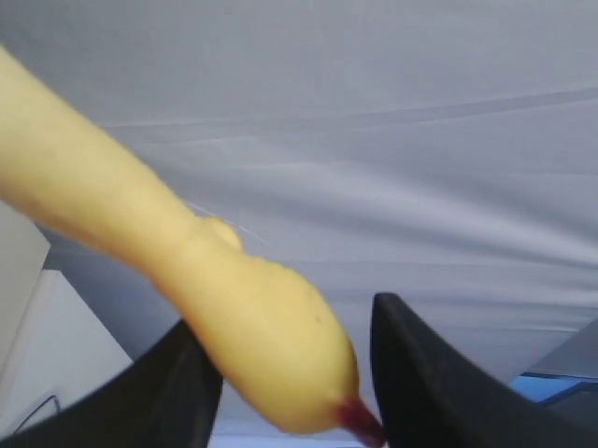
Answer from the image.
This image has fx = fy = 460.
Operator: Say which is more distant from the camera: pixel (x=493, y=24) or pixel (x=112, y=277).
Robot: The more distant is pixel (x=112, y=277).
Operator: quick q: pixel (x=556, y=77) under 9.6 inches from the cam? Answer yes or no.
Robot: No.
Operator: Depth-wise, pixel (x=368, y=301) or pixel (x=80, y=308): which comes first?
Robot: The nearer one is pixel (x=80, y=308).
Operator: how far between pixel (x=112, y=277) and pixel (x=556, y=77)
Robot: ~31.5 inches
